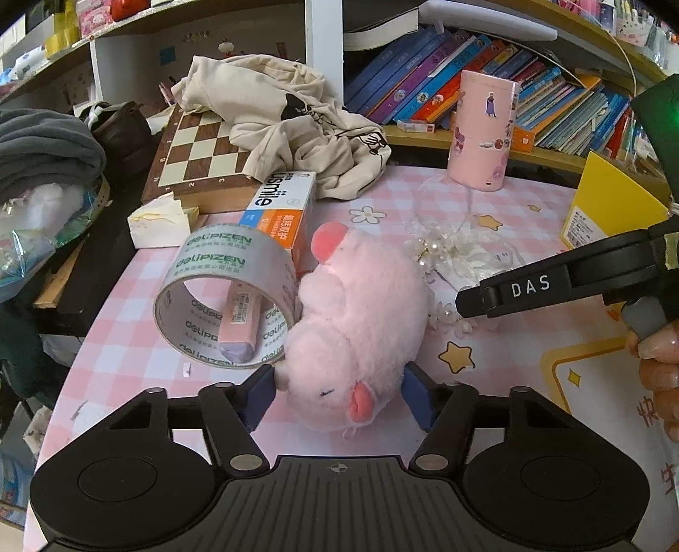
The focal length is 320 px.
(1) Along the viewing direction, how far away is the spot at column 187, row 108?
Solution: 33.4 cm
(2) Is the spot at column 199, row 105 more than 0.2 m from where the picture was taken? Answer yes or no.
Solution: Yes
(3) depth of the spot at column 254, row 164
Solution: 27.8 cm
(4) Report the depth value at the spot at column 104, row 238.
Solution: 27.2 cm
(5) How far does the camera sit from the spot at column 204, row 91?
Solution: 26.1 cm
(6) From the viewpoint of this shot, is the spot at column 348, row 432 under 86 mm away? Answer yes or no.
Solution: No
